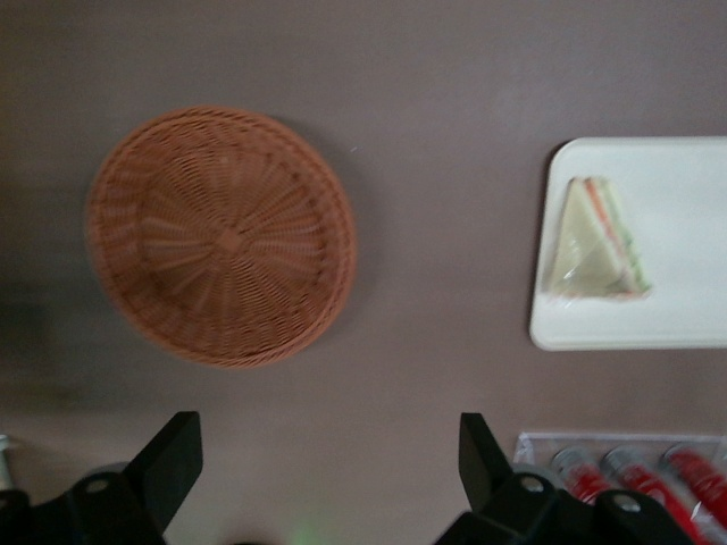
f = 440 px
Prompt: Which is the more distant of point (677, 185) and point (343, 477)?
A: point (677, 185)
B: point (343, 477)
Response: B: point (343, 477)

Prompt: At what distance from the camera does the tray @ (670, 324) appear?
A: 58cm
B: 29cm
Response: A: 58cm

Prompt: I'm wondering how far the tray @ (670, 324) is from point (691, 21).
A: 16cm
B: 24cm
C: 36cm
Response: C: 36cm

Prompt: Range to point (691, 21)?
A: 47cm
B: 22cm
Response: A: 47cm

